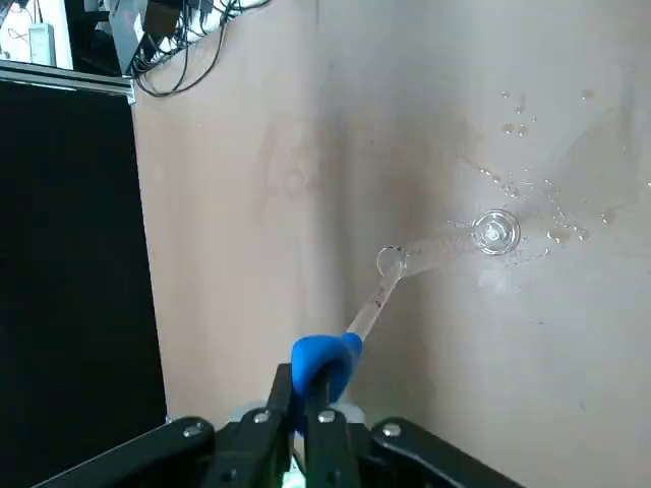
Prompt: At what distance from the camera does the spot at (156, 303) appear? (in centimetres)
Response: Around 132.7cm.

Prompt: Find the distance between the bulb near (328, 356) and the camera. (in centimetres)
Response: 14.1cm from the camera.

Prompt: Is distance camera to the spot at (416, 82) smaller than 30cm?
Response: no

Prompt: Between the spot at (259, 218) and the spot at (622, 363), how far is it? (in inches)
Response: They're about 26.1in apart.

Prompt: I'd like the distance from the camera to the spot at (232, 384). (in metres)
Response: I'd estimate 1.039m.

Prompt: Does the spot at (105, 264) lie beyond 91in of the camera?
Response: no

